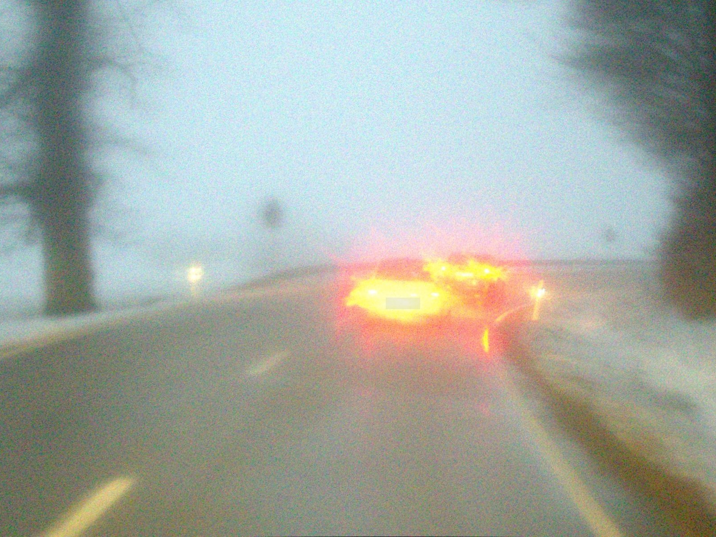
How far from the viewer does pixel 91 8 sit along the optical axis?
37.8m

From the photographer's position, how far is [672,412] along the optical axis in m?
16.1

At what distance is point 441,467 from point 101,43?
28.6 meters

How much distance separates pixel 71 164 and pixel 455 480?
1112 inches

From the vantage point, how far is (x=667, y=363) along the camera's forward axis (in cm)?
2260

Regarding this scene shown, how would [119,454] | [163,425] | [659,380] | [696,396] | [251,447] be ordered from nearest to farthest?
[119,454], [251,447], [163,425], [696,396], [659,380]

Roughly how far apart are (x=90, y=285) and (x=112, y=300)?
66 centimetres

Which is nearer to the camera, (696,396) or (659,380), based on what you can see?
(696,396)

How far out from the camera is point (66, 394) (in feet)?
50.4

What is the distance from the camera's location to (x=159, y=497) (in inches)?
368

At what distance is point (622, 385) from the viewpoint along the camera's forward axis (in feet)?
62.8

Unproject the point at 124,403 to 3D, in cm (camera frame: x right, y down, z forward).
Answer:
(-223, 128, 1467)

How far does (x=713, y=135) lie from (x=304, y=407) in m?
18.8

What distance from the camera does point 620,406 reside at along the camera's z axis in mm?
15535

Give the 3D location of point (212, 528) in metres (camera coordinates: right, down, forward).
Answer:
(-0.79, 1.41, 8.36)

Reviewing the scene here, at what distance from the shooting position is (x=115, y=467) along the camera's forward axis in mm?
10661

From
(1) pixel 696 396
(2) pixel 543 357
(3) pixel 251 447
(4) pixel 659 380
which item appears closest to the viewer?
(3) pixel 251 447

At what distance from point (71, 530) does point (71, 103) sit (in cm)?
3015

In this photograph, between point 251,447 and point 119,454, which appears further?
point 251,447

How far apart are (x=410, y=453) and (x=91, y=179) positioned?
2667 centimetres

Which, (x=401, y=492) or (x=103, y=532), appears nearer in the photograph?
(x=103, y=532)

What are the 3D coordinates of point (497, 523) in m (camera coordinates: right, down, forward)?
(0.81, 1.46, 8.86)

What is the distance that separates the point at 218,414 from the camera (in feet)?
45.7
